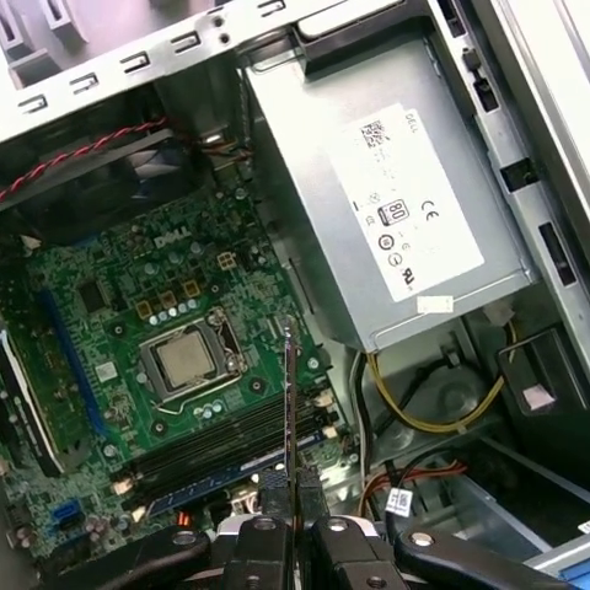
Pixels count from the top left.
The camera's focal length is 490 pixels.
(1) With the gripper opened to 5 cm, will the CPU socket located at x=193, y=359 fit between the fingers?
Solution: no
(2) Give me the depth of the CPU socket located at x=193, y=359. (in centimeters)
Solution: around 34.1 cm
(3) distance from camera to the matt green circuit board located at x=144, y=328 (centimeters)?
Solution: around 34.7 cm
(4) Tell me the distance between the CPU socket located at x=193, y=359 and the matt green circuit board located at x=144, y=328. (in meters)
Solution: around 0.042 m
